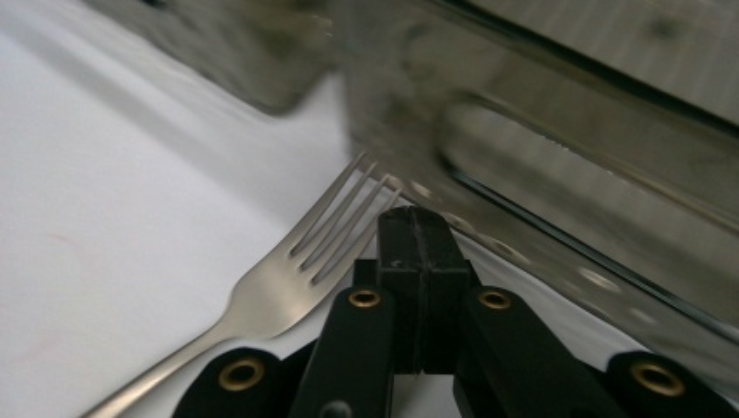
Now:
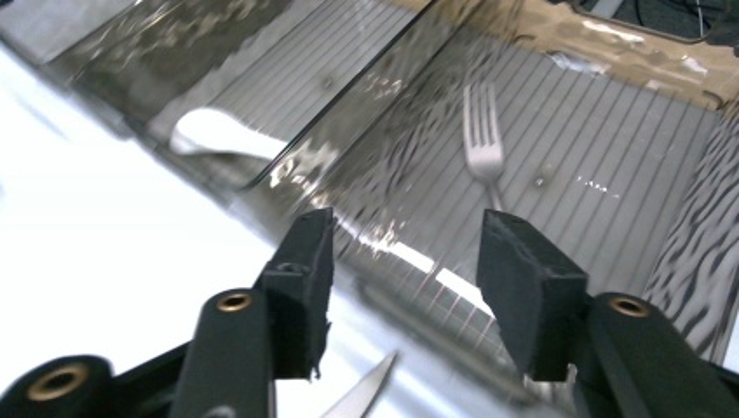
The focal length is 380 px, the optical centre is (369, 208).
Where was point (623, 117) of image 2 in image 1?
out of view
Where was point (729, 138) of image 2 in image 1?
out of view
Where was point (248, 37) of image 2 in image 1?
out of view
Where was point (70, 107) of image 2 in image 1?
out of view
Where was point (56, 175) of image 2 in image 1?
out of view
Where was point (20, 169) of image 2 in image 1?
out of view
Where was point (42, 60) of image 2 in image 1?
out of view
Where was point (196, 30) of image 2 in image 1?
out of view
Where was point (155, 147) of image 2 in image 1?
out of view
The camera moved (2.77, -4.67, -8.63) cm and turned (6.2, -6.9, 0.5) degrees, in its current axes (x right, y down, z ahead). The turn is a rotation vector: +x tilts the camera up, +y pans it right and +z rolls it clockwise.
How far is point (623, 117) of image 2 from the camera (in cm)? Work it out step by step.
Same point in image 1: out of view, so can't triangulate
Estimated depth ~ 25.7 cm
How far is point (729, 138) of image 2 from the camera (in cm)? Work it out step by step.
Same point in image 1: out of view, so can't triangulate
Estimated depth ~ 21.9 cm
